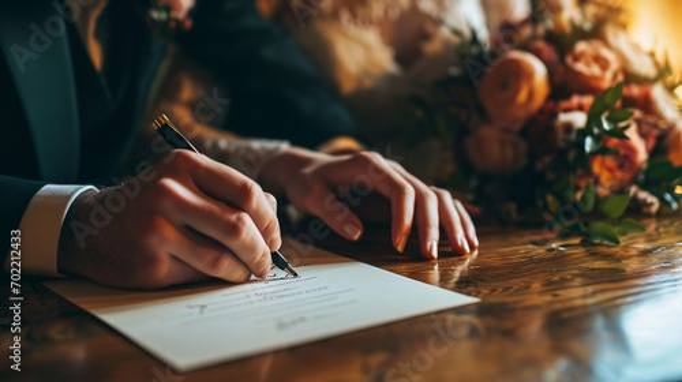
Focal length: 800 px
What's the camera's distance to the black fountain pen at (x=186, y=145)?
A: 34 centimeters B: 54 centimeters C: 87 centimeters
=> B
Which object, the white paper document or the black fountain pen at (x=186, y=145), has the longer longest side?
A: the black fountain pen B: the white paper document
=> B
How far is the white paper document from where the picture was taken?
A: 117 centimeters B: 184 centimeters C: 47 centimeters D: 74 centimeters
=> C
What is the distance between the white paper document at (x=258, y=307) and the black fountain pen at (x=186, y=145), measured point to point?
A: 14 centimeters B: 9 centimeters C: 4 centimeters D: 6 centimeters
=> A
